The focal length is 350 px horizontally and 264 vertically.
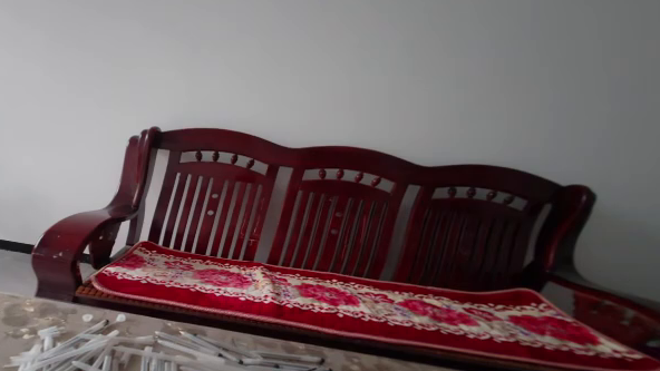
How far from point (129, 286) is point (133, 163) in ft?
2.153

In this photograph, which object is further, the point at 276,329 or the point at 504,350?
the point at 504,350

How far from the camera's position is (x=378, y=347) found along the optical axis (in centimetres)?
91.6

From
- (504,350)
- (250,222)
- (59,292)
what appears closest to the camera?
(59,292)

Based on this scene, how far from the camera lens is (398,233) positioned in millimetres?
1548

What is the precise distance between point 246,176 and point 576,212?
4.003 ft

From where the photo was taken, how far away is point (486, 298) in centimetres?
157.3

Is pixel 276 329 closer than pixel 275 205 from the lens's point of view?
Yes

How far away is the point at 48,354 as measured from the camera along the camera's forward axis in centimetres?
37.7

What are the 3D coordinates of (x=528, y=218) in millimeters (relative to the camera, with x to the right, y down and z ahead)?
(726, 189, 1683)

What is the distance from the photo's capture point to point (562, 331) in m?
1.361

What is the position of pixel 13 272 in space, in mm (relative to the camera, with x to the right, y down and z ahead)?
(-1497, 539, 1285)

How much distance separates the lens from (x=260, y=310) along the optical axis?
0.891 m

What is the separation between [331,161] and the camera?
149.5cm

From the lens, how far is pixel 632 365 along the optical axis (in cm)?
122.5

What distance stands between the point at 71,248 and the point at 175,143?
73.9cm

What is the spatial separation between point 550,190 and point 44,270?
1.781 metres

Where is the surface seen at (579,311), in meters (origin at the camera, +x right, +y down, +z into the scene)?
(0.832, 0.602, 1.515)

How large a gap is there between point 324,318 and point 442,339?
0.329 m

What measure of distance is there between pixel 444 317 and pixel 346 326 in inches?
16.19

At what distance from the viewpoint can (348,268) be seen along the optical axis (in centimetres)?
146.5

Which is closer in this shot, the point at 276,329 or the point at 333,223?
the point at 276,329

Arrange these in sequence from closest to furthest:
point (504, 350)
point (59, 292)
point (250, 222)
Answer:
point (59, 292), point (504, 350), point (250, 222)
